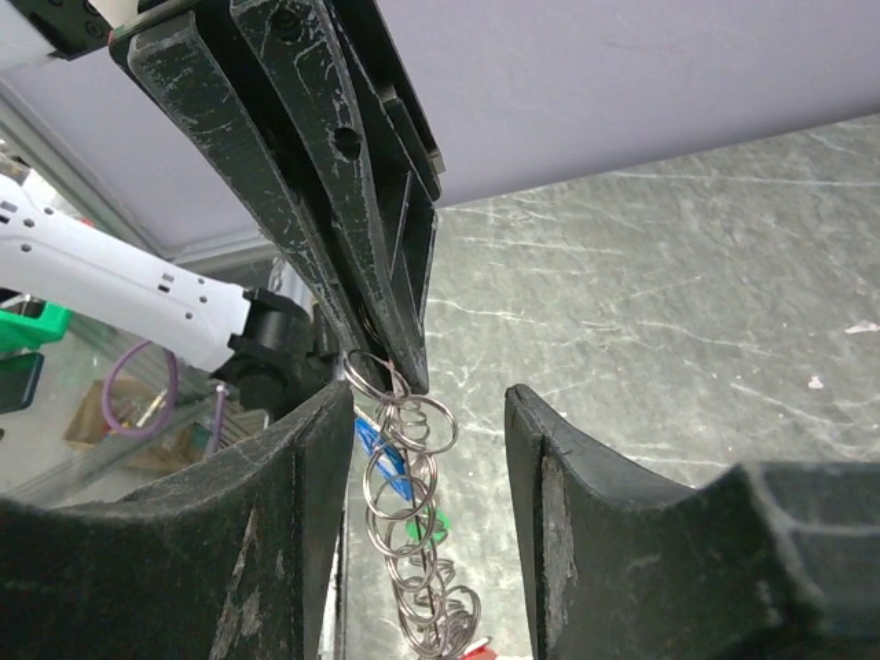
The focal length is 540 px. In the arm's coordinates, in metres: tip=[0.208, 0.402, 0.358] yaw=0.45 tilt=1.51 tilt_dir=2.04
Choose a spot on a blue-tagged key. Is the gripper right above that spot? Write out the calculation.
Blue-tagged key: pixel (392, 466)
Spot straight below the gripper: (539, 598)
Error right in the image ~ -0.019 m
Error up in the image ~ -0.013 m, after correcting for the viewing angle (in raw pixels, the point is above the landing spot)
Image right, in the arm's axes = (cos(yaw), sin(yaw)) = (cos(0.45), sin(0.45)) = (0.900, 0.435)
Image up, in the arm's axes = (-sin(yaw), cos(yaw)) = (-0.435, 0.900)
Move = error right * image right + error up * image up = -0.019 * (0.900, 0.435) + (-0.013) * (-0.435, 0.900) = (-0.011, -0.020) m
Target = tip + move = (0.208, 0.402) + (-0.011, -0.020) = (0.197, 0.382) m
Distance to move = sqrt((-0.011)**2 + (-0.020)**2) = 0.023 m
Lined up (within 0.02 m)? 0.023 >= 0.02, so no
